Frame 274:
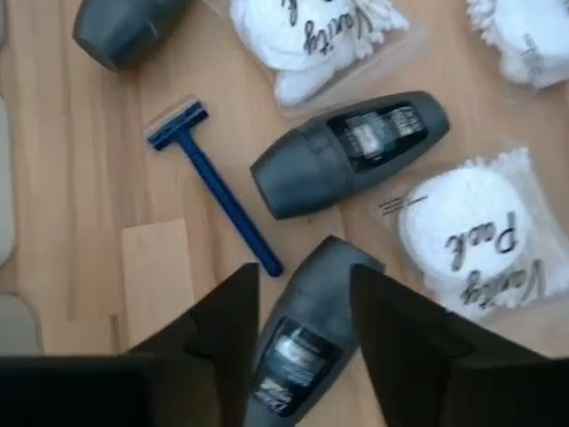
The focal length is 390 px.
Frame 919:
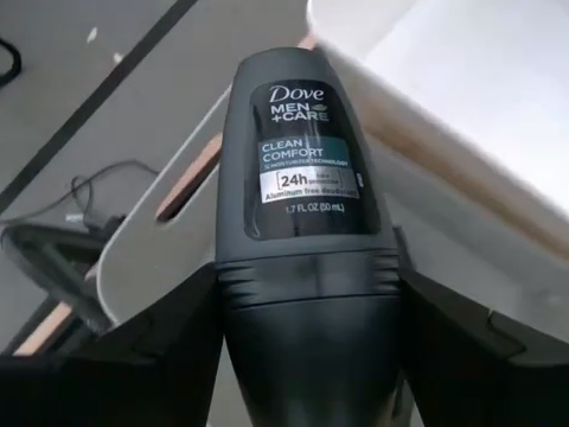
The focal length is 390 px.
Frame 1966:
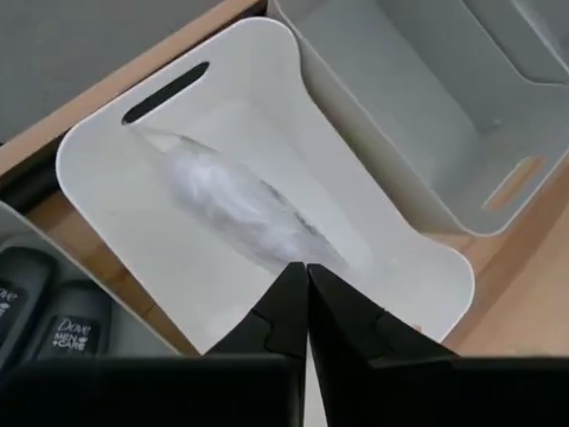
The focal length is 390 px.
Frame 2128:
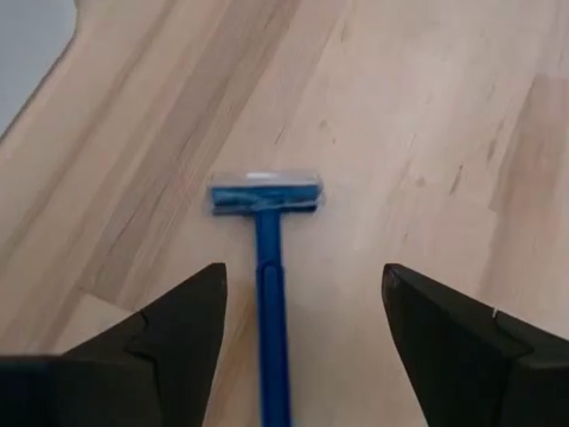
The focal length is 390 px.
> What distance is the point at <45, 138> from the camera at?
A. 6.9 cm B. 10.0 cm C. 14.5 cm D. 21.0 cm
C
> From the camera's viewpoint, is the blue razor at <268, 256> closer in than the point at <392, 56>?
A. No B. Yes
B
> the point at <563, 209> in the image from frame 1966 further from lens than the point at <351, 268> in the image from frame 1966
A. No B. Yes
B
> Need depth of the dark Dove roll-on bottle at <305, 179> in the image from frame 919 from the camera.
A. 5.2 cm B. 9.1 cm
B
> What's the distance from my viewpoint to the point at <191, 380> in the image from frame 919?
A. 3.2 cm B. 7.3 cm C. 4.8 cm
B
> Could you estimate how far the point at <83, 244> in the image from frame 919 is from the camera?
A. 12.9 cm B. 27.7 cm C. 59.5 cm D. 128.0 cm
B
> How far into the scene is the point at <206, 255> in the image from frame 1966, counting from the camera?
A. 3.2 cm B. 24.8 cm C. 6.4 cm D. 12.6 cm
B
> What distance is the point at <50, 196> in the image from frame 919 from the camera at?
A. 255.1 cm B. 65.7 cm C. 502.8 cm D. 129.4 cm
D
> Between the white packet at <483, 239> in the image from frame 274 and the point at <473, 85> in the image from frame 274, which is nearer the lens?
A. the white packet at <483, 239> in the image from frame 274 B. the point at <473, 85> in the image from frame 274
A
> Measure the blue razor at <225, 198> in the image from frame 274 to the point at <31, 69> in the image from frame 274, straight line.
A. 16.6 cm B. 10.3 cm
A
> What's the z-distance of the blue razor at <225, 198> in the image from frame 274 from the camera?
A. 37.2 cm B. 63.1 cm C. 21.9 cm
C
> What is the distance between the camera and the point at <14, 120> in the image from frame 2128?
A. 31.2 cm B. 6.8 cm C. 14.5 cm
C
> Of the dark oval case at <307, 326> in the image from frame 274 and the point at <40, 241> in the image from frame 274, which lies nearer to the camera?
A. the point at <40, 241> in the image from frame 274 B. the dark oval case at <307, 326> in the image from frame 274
B
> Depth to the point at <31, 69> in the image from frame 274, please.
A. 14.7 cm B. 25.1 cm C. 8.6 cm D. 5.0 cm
B
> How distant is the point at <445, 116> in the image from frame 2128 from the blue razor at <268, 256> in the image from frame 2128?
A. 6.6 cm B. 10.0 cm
B
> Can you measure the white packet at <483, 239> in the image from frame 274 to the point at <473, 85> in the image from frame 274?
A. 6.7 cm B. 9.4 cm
B
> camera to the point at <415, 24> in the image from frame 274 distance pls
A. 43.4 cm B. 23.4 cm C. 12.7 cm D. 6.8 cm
B
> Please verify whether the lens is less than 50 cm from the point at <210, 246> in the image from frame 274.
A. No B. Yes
B
